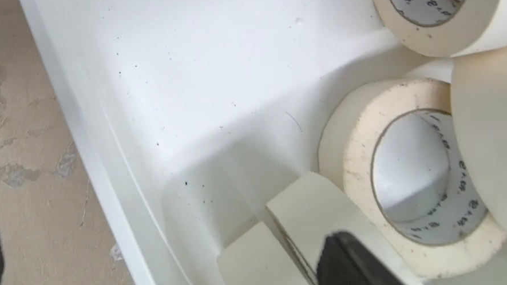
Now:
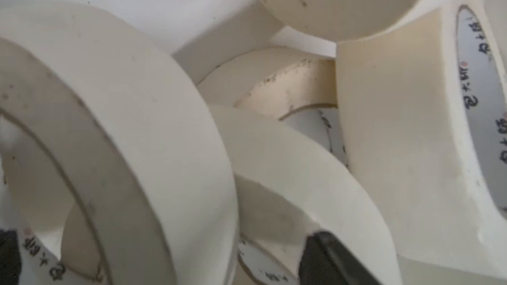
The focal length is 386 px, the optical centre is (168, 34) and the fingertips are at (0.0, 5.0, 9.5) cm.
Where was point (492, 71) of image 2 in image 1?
out of view
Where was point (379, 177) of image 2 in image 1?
[477, 164]
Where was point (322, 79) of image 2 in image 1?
[441, 93]
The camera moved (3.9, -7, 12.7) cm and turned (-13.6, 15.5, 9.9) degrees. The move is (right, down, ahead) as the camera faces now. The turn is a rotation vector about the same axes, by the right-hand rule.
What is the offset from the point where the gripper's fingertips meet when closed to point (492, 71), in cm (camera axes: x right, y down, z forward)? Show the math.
Same point in image 1: out of view, so can't triangulate
Estimated depth ≈ 18.3 cm
Right of the camera = (x − centre x) × depth / focal length = (492 − 168) × 18.3 / 386 = 15.4 cm
Down from the camera = (y − centre y) × depth / focal length = (71 − 34) × 18.3 / 386 = 1.8 cm
Offset = (right, down, depth) − fingertips = (15.4, 1.8, 18.3) − (0.0, 5.0, 9.5) = (15.4, -3.2, 8.8) cm
Between the fingers? no
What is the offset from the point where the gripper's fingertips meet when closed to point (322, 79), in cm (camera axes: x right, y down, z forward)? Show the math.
Same point in image 1: (441, 93)
Lens distortion: small
With the camera's turn undone = (441, 93) rotated by (13.6, -15.5, -9.9) degrees = (305, -34)
Parallax in y = -34 − 79 = -113 px
Pixels from centre = -34 − 34 = -68 px
Depth = (focal length × move down − pixels from centre × move ahead) / parallax = (386 × (-7) − (-68) × 12.7) / (-113) = (-2702 − (-863.6)) / (-113) = -1838.4 / (-113) = 16.3 cm
Right of the camera = (x − centre x) × depth / focal length = (322 − 168) × 16.3 / 386 = 6.5 cm
Down from the camera = (y − centre y) × depth / focal length = (79 − 34) × 16.3 / 386 = 1.9 cm
Offset = (right, down, depth) − fingertips = (6.5, 1.9, 16.3) − (0.0, 5.0, 9.5) = (6.5, -3.1, 6.8) cm
Between the fingers? no
